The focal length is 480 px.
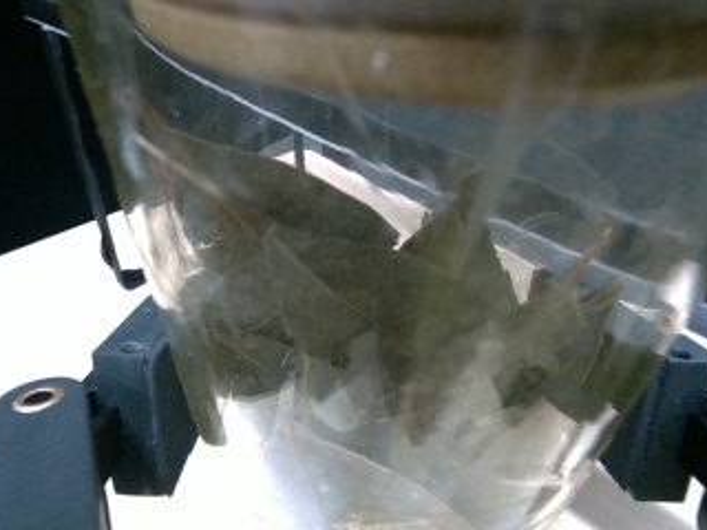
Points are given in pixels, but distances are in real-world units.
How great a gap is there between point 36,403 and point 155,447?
17mm

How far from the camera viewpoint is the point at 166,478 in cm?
7.2

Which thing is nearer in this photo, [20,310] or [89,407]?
[89,407]

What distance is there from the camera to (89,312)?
0.371 metres

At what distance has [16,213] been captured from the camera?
3.523ft

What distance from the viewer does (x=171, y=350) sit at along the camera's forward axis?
73mm

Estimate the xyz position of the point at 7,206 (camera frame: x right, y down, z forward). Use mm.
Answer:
(-783, -133, 1053)

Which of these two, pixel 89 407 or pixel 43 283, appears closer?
pixel 89 407

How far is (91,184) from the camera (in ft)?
1.107

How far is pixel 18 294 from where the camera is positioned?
37.8 cm

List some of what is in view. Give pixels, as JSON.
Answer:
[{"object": "glass jar", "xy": [401, 310]}]

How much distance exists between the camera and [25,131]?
3.272ft

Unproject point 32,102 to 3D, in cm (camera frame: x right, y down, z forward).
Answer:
(-67.7, -34.2, 98.0)

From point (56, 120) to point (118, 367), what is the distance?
1.191m

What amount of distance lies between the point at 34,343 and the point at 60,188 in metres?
0.925

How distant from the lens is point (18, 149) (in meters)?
1.004

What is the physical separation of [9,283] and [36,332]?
70 millimetres

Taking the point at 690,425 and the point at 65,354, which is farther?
the point at 65,354
